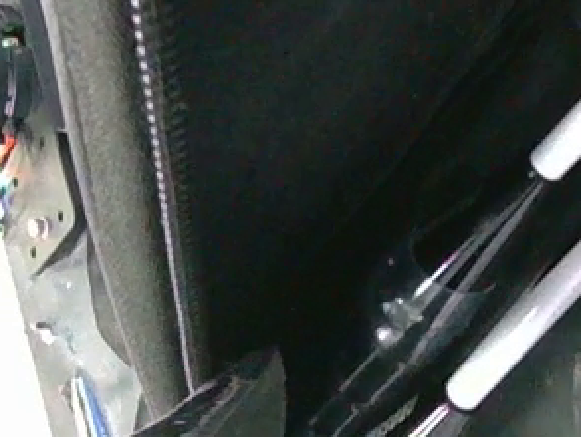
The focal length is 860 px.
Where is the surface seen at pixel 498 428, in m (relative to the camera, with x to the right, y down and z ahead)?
(0.056, 0.056, 0.222)

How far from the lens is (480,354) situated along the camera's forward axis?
0.148 m

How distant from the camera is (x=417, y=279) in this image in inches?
6.22

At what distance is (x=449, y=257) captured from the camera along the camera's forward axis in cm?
15.3

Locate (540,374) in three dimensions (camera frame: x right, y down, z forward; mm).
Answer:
(63, 39, 208)

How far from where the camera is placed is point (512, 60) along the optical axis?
17.5 cm

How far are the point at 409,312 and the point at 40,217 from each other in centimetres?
32.1

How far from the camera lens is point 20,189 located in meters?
0.461

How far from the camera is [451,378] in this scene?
0.156 meters

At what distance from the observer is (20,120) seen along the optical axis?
1.488ft

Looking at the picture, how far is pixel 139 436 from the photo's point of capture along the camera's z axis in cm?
10.7

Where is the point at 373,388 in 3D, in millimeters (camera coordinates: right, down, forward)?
(17, 33, 165)

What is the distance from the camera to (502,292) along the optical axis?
0.489ft

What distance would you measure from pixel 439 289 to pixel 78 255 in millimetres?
298

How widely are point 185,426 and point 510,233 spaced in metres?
0.067
